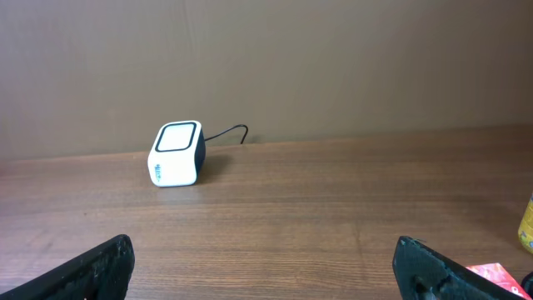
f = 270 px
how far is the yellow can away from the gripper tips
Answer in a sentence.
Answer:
The gap from the gripper tips to the yellow can is around 35.5 cm.
